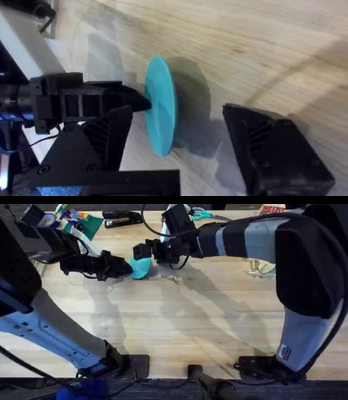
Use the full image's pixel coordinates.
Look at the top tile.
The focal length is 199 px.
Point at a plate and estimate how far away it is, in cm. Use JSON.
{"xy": [162, 106], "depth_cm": 23.1}
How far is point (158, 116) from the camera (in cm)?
24.1
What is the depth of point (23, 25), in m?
0.243
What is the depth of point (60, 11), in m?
0.464
